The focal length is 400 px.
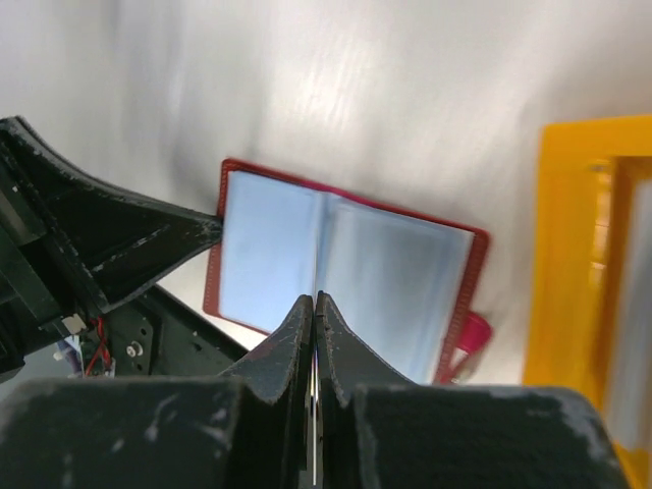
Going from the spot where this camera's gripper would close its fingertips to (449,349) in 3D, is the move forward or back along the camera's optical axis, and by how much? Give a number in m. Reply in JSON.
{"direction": "forward", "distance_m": 0.056}

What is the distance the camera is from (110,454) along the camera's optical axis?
30mm

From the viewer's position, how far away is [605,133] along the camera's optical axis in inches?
4.36

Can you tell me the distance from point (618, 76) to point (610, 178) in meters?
0.057

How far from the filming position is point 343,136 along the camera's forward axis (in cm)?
20.3

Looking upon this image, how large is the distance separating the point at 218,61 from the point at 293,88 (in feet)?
0.176

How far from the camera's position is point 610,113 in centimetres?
14.8

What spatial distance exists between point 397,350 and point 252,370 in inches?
6.16

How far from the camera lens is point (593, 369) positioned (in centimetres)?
13.2

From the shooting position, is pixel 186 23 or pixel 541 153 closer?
pixel 541 153

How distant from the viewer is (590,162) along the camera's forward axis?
11.7cm

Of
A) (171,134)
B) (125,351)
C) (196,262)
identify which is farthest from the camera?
(125,351)

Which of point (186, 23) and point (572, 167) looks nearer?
point (572, 167)

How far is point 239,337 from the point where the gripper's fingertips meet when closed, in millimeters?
153

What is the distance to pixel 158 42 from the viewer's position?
24.5cm

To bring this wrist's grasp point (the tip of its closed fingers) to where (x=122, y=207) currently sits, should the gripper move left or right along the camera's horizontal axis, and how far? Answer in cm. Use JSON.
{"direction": "left", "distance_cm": 10.1}

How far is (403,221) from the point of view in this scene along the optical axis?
19.9 cm

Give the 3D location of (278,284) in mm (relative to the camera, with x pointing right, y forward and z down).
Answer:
(-29, 249, 23)

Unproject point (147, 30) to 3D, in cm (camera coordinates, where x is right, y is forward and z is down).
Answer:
(-11.2, 24.7, -13.6)

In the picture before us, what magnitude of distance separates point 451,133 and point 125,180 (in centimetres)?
23.8

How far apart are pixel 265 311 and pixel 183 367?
0.113m

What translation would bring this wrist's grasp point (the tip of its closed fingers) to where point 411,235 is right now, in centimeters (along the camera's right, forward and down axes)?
(4.6, 5.0, -2.6)

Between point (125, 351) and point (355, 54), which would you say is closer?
point (355, 54)

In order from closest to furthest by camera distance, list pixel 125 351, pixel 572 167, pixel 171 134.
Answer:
pixel 572 167
pixel 171 134
pixel 125 351

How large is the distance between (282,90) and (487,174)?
4.49 inches

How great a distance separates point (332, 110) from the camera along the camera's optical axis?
20.2 cm

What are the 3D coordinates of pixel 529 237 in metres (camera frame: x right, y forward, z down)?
(0.089, 0.174, -0.004)
